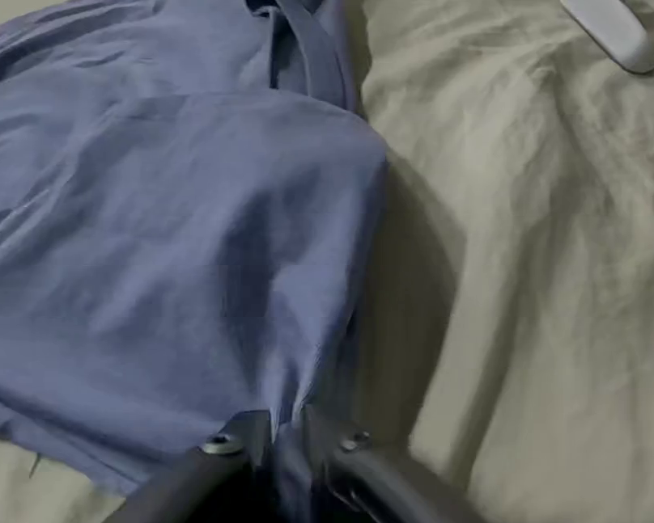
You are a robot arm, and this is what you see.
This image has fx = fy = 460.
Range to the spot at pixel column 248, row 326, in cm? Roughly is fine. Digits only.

14

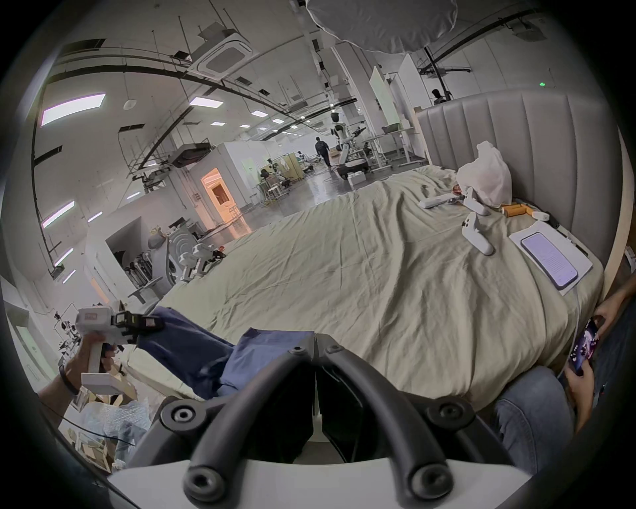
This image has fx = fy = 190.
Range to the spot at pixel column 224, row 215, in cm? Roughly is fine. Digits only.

716

